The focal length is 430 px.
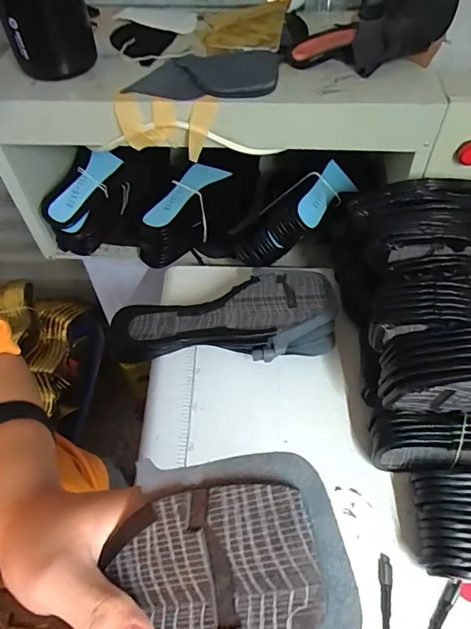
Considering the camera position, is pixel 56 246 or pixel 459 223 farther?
pixel 56 246

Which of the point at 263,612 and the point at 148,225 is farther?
the point at 148,225

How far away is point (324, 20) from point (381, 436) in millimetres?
639

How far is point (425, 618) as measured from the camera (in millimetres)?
407

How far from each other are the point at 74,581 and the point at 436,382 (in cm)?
33.1

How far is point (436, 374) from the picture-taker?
399mm

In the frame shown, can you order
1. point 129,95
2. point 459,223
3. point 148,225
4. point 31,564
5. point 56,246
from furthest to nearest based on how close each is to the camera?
point 56,246 > point 148,225 > point 129,95 > point 459,223 > point 31,564

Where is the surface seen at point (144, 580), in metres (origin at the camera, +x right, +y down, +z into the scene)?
(-0.046, 0.134, 0.219)

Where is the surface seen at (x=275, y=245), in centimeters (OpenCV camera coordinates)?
(5.8, -9.9, 63.1)

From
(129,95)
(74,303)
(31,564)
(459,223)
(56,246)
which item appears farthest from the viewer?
(74,303)

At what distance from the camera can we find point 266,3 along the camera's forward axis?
0.67 m

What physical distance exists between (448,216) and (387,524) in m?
0.34

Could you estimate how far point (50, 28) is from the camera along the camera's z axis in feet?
1.72

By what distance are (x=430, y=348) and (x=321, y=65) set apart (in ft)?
1.24

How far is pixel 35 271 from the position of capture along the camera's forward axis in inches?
47.91

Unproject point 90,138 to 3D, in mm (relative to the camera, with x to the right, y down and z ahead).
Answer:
(-189, -229, 565)

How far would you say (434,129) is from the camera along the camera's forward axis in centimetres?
51.6

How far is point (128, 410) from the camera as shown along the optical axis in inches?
48.52

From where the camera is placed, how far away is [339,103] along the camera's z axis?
0.50 m

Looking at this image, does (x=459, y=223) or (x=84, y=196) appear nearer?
(x=459, y=223)

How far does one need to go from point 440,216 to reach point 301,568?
41.9 centimetres

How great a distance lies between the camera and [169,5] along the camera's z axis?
699mm

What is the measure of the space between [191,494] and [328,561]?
0.07 metres
